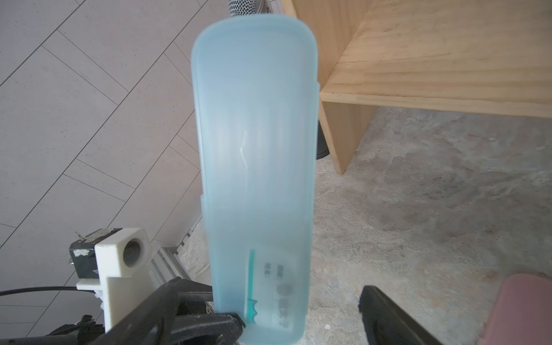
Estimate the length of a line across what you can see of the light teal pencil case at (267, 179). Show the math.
Physical size ≈ 7.7 cm
Opposite edges: (202, 183), (314, 177)
Size in pixels = sqrt((314 - 202)^2 + (183 - 177)^2) = 112 px
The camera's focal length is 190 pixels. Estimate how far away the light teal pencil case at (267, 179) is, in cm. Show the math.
Depth = focal length * physical size / size in pixels = 190 * 7.7 / 112 = 13.1 cm
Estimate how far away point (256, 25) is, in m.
0.106
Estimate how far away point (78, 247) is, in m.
0.161
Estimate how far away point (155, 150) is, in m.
0.524
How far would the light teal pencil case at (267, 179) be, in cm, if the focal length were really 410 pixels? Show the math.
Depth = focal length * physical size / size in pixels = 410 * 7.7 / 112 = 28.2 cm
